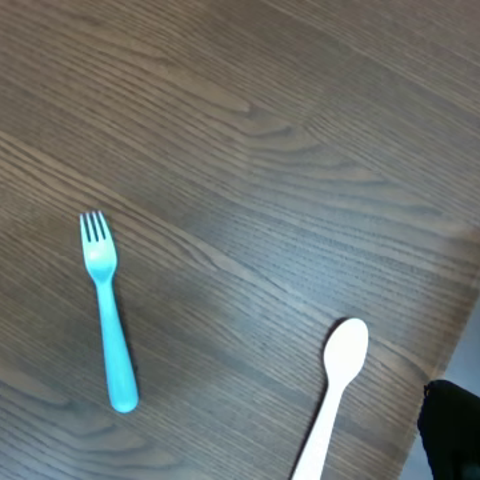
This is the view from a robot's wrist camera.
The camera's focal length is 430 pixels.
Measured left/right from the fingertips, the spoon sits 4 in to the right.
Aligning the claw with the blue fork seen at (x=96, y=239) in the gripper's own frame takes 4 in to the left and 3 in down.
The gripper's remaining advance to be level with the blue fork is 9 in.
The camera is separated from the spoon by 14 in.
